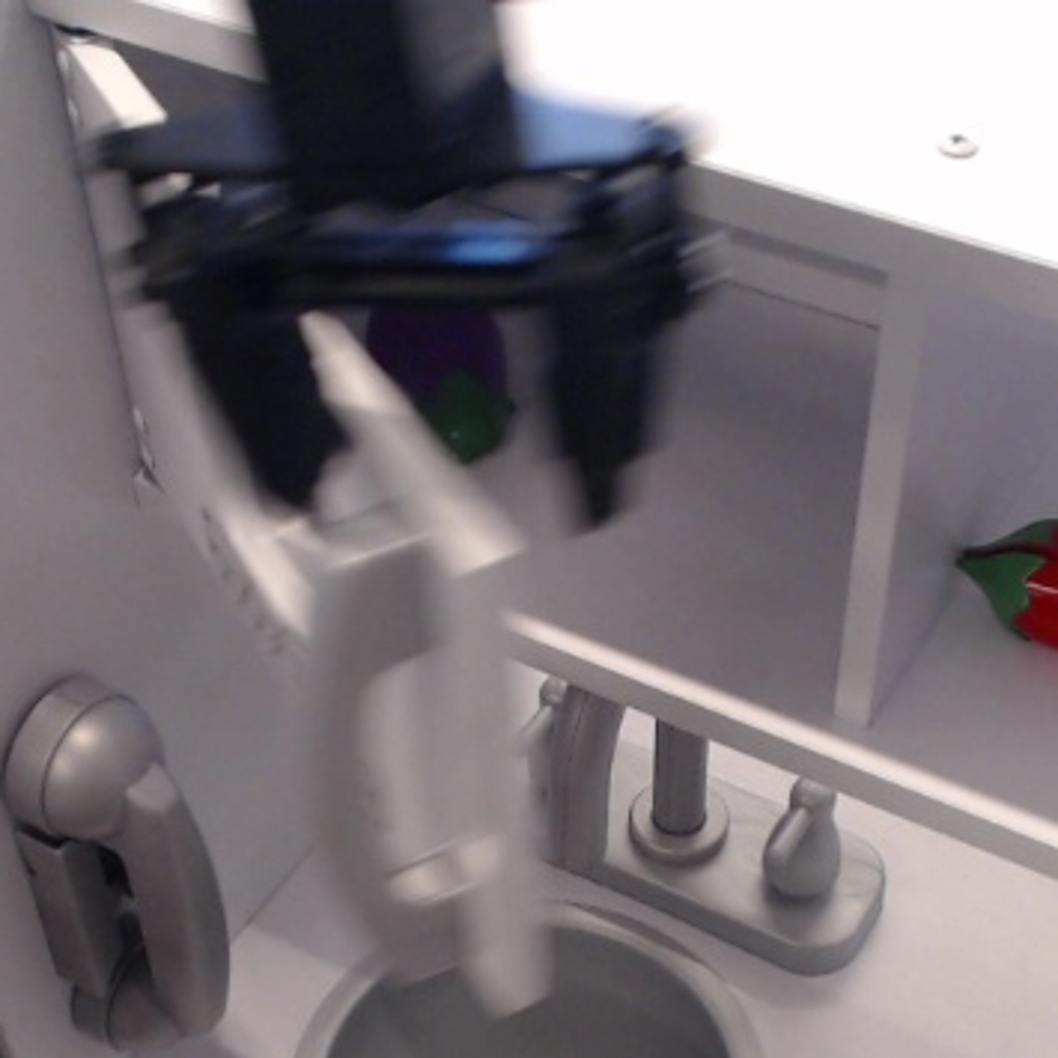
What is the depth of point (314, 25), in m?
0.267
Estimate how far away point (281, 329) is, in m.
0.320
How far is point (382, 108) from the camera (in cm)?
27.3
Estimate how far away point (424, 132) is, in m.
0.274
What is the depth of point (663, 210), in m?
0.281
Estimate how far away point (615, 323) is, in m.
0.284
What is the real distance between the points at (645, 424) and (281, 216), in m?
0.073
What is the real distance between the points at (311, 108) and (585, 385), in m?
0.060
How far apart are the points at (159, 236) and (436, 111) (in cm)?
6.5
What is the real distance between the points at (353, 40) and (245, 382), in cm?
6.7
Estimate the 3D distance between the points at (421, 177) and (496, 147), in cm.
1.4
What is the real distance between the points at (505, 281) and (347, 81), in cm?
4.1
